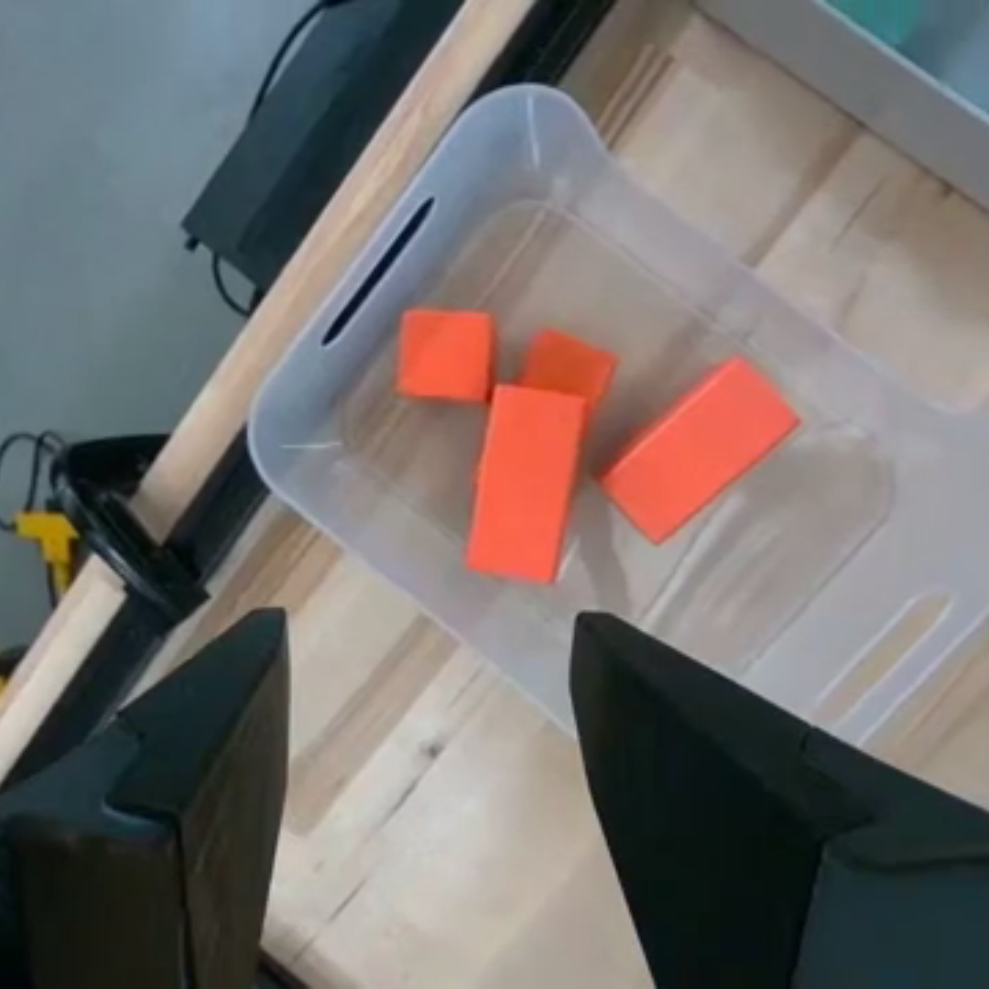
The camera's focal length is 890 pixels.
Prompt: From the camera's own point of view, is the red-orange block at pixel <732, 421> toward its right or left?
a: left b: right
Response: b

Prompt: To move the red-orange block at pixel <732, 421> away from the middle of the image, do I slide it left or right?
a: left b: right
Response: b

